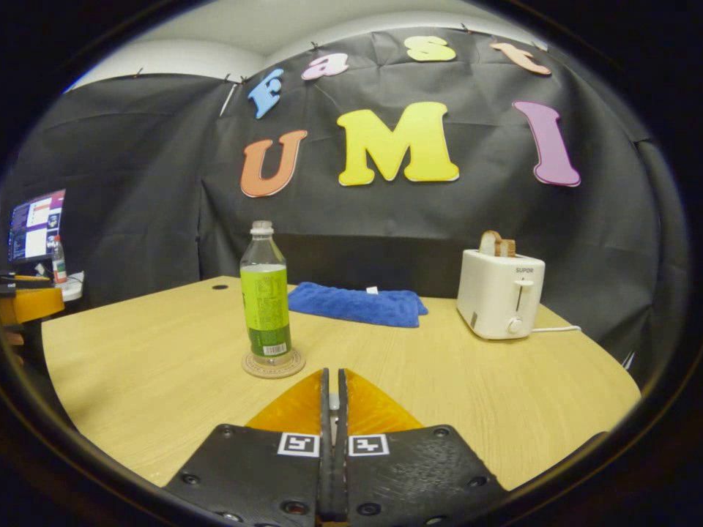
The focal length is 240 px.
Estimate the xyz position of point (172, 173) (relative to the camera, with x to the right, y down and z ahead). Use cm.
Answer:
(-89.1, -56.4, 90.1)

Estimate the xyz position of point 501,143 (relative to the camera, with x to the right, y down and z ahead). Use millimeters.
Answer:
(414, -385, 488)

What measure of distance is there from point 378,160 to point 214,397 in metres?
0.751

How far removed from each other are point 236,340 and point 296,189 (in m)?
0.650

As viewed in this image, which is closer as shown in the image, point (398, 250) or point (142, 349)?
point (142, 349)

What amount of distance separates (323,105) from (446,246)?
2.475ft

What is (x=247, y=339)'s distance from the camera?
35.7cm

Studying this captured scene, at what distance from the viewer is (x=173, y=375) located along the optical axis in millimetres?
214

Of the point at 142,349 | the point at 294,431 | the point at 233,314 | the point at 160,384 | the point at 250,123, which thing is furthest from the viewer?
the point at 250,123

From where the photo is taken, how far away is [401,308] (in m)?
0.527

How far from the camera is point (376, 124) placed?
662 millimetres

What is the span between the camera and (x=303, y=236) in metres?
0.815

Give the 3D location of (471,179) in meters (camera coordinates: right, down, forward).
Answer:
(0.324, -0.261, 0.556)

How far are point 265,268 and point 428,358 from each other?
0.264m

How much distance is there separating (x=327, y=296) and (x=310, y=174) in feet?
1.639

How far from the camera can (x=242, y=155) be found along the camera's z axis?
94.5 centimetres

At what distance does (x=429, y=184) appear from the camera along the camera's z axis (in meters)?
0.618

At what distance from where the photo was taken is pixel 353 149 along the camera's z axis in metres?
0.710

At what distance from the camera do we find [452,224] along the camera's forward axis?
1.984 feet

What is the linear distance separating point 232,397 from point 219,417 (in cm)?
4.0

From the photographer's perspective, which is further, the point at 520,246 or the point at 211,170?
the point at 211,170

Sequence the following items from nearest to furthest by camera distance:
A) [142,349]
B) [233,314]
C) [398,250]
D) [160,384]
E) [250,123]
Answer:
[160,384] < [142,349] < [233,314] < [398,250] < [250,123]

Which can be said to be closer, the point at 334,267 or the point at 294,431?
the point at 294,431
